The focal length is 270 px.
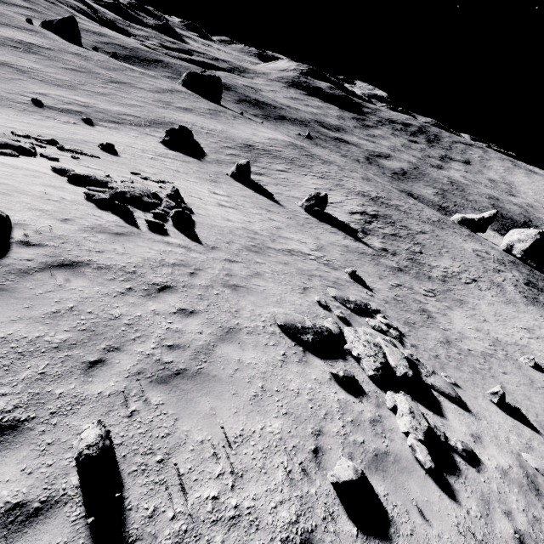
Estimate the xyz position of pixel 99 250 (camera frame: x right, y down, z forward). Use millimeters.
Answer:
(-4791, -603, 7570)

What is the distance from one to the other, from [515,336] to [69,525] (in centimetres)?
2526

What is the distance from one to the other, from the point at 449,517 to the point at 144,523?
505cm

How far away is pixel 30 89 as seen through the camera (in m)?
36.0

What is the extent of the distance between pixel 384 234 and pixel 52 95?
47.2m

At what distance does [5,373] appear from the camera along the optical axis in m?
3.94

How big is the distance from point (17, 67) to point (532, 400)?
7056 cm

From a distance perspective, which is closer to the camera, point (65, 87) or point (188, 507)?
point (188, 507)

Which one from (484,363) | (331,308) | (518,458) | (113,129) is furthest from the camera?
(113,129)

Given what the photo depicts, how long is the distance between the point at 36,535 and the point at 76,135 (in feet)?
105

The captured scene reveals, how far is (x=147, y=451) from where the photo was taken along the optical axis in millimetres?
3828

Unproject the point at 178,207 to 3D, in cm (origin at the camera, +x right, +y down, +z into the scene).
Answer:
(-463, -319, 1353)

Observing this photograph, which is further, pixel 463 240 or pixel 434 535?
pixel 463 240

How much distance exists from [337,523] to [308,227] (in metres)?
20.4

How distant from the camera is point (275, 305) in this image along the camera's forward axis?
899cm

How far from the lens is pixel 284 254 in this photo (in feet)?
47.8

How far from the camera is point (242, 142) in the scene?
45750mm

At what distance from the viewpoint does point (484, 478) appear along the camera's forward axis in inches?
234

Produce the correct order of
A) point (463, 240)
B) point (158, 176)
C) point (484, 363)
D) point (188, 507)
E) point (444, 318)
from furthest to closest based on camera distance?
point (463, 240)
point (158, 176)
point (444, 318)
point (484, 363)
point (188, 507)

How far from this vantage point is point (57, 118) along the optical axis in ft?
97.3

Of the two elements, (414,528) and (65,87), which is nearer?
(414,528)

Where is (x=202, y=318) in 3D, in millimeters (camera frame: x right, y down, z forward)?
(-1726, 1154, 6777)

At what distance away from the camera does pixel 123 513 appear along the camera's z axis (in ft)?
10.5
